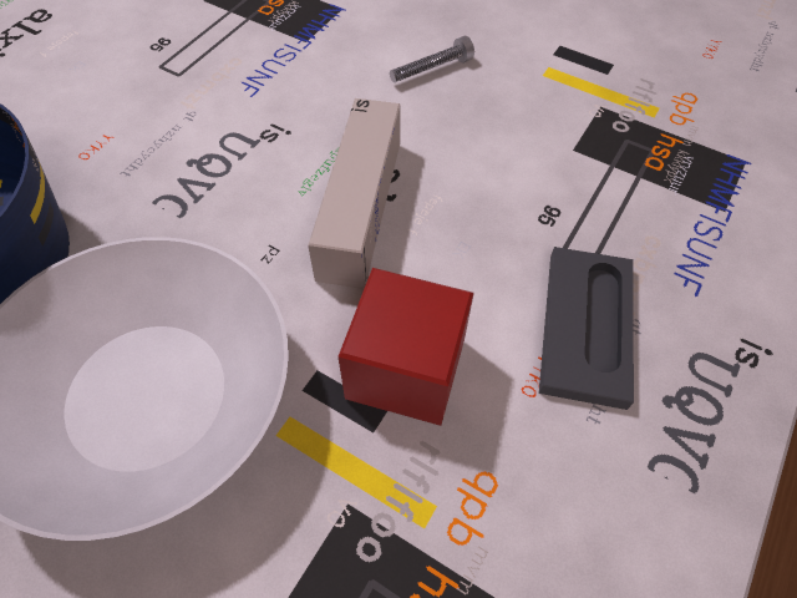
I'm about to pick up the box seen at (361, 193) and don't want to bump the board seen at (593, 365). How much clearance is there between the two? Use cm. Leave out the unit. 8.9
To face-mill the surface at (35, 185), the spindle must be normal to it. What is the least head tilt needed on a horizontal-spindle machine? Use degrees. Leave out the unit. 7
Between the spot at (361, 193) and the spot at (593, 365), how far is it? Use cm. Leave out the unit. 13.5
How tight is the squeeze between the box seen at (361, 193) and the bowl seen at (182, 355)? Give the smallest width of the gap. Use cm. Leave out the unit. 2.8
